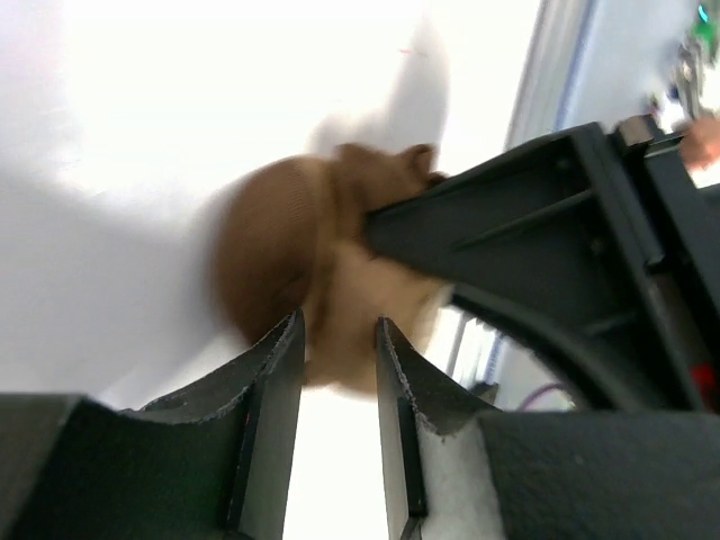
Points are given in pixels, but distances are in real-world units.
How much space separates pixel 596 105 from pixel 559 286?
1.158 feet

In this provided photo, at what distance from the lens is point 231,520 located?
0.070 m

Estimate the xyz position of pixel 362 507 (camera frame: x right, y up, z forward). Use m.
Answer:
(0.003, -0.150, 0.279)

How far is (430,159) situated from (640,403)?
0.321 feet

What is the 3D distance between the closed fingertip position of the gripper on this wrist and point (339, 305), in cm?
0.7

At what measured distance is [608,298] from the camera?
0.434 feet

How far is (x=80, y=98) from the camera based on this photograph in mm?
100

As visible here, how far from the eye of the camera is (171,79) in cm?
11.4

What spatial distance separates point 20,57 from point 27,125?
0.044 ft

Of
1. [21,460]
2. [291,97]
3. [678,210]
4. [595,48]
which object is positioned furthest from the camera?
[595,48]

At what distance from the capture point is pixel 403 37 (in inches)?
7.04

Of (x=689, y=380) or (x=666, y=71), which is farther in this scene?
(x=666, y=71)

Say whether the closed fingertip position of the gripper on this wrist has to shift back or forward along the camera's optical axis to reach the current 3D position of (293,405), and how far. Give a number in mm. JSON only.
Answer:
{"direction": "back", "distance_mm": 35}

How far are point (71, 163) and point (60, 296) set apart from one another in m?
0.033

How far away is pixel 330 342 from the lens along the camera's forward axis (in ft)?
0.506

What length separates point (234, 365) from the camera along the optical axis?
0.322 feet

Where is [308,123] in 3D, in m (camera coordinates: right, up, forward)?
(-0.017, 0.053, 0.155)

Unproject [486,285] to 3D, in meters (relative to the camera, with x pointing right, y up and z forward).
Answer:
(0.041, -0.004, 0.141)

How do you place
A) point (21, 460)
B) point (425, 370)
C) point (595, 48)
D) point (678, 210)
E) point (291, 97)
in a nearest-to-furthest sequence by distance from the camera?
point (21, 460)
point (425, 370)
point (678, 210)
point (291, 97)
point (595, 48)

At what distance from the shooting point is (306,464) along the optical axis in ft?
0.706

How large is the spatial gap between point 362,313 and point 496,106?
0.176 meters

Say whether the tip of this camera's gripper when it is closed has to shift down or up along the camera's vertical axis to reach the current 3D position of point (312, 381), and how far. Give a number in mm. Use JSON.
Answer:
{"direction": "down", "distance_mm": 23}

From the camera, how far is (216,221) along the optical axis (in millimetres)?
137

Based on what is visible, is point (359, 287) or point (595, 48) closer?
point (359, 287)

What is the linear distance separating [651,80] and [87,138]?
672 mm

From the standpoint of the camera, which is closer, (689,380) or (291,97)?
(689,380)

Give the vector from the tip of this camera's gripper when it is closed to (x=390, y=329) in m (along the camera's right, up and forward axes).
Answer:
(0.015, 0.001, -0.020)
